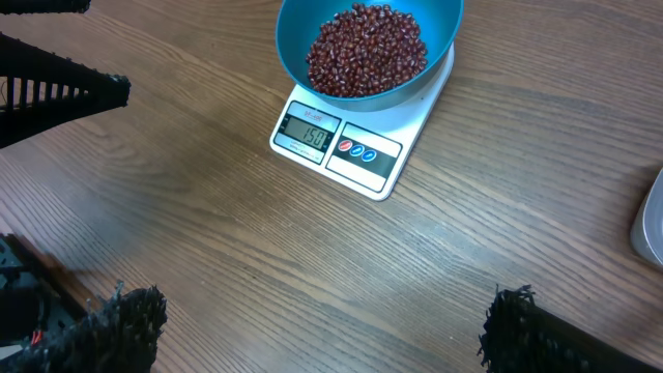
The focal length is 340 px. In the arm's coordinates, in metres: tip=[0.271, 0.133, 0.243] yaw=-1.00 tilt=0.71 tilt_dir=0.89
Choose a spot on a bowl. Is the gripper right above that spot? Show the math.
Bowl: pixel (295, 56)
Going straight down, the gripper lands at: (396, 279)
Gap right in the image ≈ -0.084 m
Gap up in the image ≈ 0.217 m
Image right, in the arm's axes = (cos(yaw), sin(yaw)) = (cos(-1.00), sin(-1.00)) = (0.540, -0.841)
Image up, in the arm's axes = (-sin(yaw), cos(yaw)) = (0.841, 0.540)
Move = gap right * image right + gap up * image up = -0.084 * (0.540, -0.841) + 0.217 * (0.841, 0.540) = (0.137, 0.188) m
Goal = tip + move = (0.271, 0.133) + (0.137, 0.188) = (0.408, 0.321) m
Distance to move = sqrt(0.137^2 + 0.188^2) = 0.233 m
Lined up (within 0.02 m)? 0.233 >= 0.02, so no
